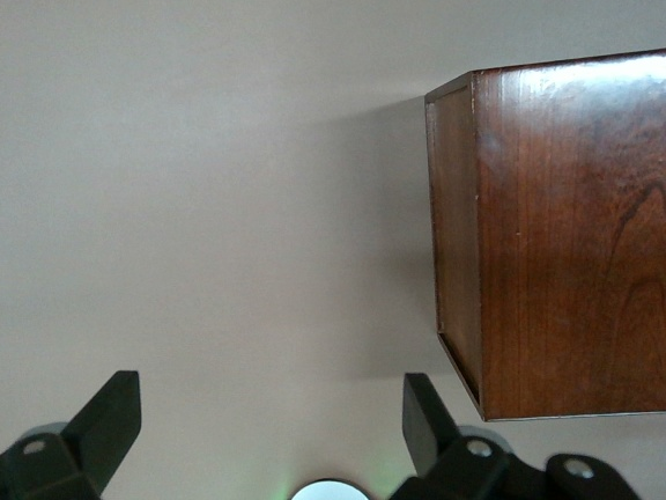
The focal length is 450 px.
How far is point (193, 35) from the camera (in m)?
0.606
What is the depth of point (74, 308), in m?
0.689
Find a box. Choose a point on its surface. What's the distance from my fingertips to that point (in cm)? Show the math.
Where the fingertips would meet: at (271, 396), depth ≈ 16.4 cm
Box: at (546, 152), depth ≈ 40.0 cm
Ahead = object depth - fingertip depth = 40.0 - 16.4 = 23.6 cm
Right of the fingertips ≈ 23.2 cm
Down from the fingertips ≈ -13.0 cm
Total distance = √(ahead² + right² + down²) = √(23.6² + 23.2² + (-13.0)²) = 35.6 cm
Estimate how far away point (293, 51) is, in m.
0.600
